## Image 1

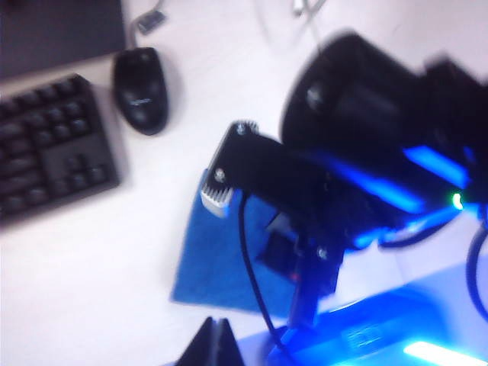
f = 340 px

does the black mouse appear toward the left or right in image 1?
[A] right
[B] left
B
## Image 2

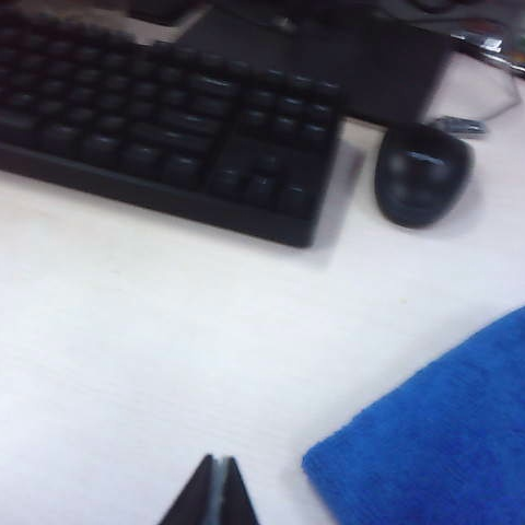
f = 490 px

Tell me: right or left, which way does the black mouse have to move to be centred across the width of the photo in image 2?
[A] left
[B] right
A
